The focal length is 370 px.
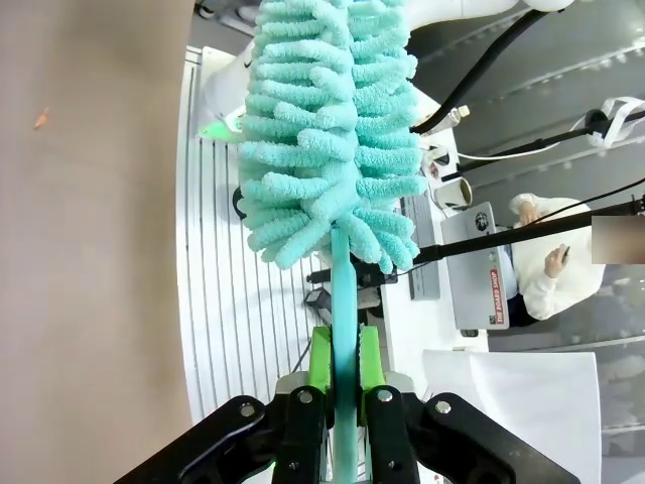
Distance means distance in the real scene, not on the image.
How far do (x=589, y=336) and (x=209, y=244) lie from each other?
7.615ft

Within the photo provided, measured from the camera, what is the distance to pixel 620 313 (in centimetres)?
171.5

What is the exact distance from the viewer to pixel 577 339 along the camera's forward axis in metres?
1.906

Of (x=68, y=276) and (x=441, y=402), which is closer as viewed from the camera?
(x=441, y=402)

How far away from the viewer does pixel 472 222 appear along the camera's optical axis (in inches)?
38.15

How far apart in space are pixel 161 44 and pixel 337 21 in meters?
0.523

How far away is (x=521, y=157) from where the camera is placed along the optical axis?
7.073ft

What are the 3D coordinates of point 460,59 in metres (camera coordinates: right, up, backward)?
(1.058, 1.447, -2.438)

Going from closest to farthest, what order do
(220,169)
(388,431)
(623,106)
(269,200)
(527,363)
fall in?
(388,431) → (269,200) → (527,363) → (220,169) → (623,106)

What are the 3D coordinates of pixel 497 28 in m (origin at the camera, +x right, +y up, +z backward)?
(1.309, 1.641, -2.185)

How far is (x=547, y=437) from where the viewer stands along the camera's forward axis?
22.41 inches

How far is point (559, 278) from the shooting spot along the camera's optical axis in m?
1.328

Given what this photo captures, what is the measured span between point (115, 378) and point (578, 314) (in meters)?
2.446

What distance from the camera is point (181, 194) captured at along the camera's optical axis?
25.37 inches

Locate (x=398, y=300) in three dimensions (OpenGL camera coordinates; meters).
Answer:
(0.180, -0.128, -0.855)

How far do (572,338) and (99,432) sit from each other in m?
2.491

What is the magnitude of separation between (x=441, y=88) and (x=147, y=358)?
110.47 inches

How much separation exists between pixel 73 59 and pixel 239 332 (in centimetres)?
56.3

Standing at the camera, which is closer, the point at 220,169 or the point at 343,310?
the point at 343,310

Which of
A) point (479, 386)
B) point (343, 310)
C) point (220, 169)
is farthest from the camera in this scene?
point (220, 169)

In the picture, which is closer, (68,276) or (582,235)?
(68,276)

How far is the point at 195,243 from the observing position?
651 millimetres

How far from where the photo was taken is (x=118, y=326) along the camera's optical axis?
40.4 centimetres
